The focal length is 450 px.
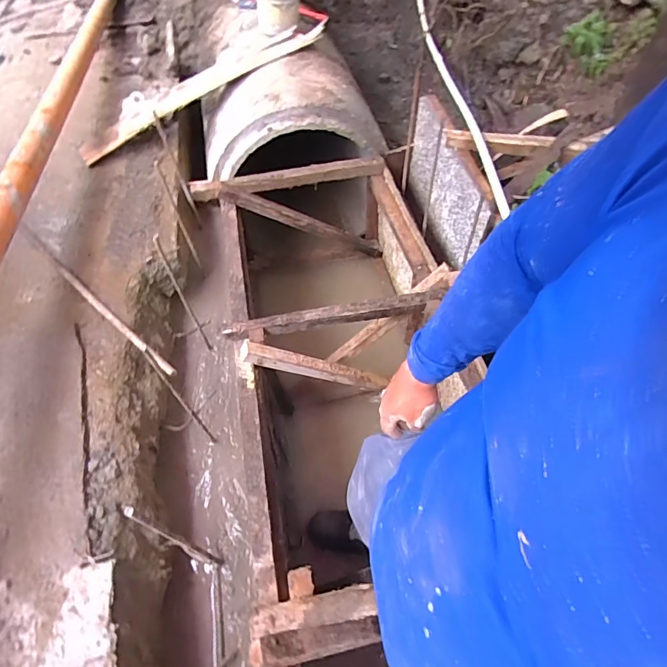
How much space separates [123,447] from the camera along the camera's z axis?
1.020 metres

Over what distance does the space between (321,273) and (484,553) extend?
67.85 inches

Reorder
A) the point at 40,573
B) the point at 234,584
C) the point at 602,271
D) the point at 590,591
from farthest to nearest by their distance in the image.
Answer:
1. the point at 234,584
2. the point at 40,573
3. the point at 602,271
4. the point at 590,591

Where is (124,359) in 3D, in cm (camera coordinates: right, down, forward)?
(-53.3, 6.6, 115.9)

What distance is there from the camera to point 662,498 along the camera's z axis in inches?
6.45

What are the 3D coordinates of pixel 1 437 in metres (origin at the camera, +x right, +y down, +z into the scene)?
(-0.720, 0.226, 0.986)

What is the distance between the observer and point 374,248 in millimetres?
1964

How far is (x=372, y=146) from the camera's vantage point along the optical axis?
68.26 inches

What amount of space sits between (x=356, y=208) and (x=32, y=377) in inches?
61.16

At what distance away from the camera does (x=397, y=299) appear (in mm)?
1261

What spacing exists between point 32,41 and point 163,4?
639mm

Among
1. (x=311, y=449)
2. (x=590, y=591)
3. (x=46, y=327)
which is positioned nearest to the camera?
(x=590, y=591)

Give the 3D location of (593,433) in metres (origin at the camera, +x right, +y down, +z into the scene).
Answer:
(0.108, 0.041, 0.188)

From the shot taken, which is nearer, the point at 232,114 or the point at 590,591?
the point at 590,591

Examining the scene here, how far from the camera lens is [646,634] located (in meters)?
0.163

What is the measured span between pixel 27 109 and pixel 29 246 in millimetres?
849

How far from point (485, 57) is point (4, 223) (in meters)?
2.026

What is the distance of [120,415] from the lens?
3.493ft

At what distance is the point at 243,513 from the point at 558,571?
1.021 metres

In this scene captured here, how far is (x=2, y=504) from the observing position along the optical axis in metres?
0.910

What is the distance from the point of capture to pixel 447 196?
1.564 m

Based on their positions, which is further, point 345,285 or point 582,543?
point 345,285

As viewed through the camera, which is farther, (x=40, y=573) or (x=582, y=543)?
(x=40, y=573)
